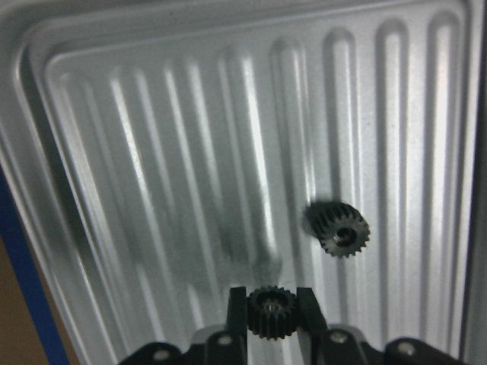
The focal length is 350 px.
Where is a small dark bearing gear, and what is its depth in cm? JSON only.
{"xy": [272, 304], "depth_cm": 14.3}
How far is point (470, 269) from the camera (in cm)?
17.0
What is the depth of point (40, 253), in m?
0.154
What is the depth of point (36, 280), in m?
0.159
